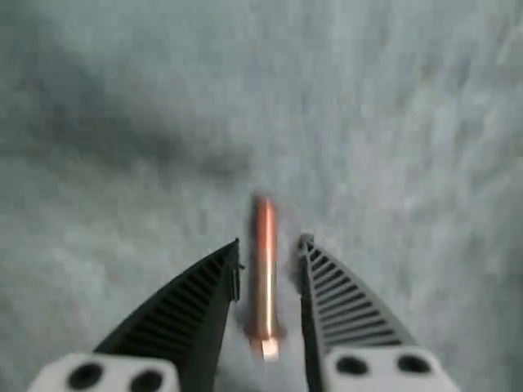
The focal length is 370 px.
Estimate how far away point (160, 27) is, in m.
0.159
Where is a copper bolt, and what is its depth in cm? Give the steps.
Position in the image: (264, 330)
Edge pixels: (265, 197), (265, 359)
Size in the image = 359 − 197 = 162 px
True size ≈ 7.9 cm
Distance = focal length × true size / size in the image = 370 × 7.9 / 162 = 18.0 cm
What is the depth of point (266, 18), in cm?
15.8
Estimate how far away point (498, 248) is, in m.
0.169
